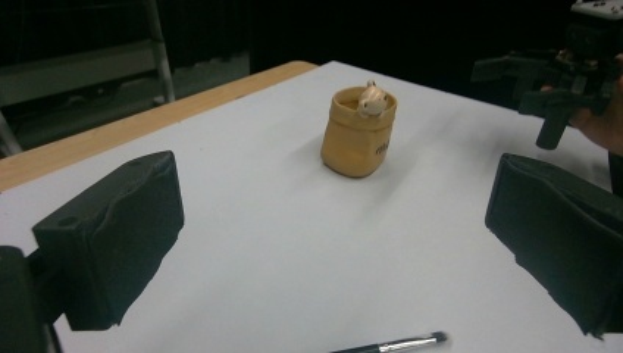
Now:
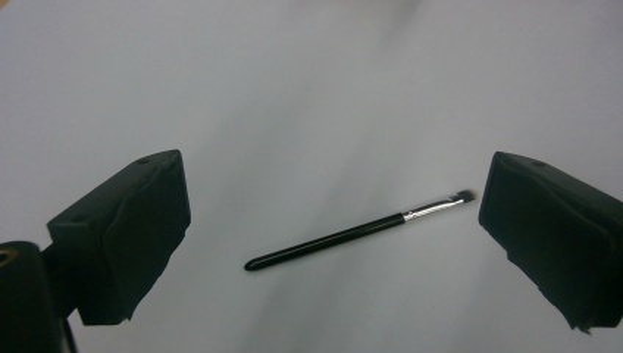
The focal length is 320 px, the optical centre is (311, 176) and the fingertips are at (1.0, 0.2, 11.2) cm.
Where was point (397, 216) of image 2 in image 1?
[374, 346]
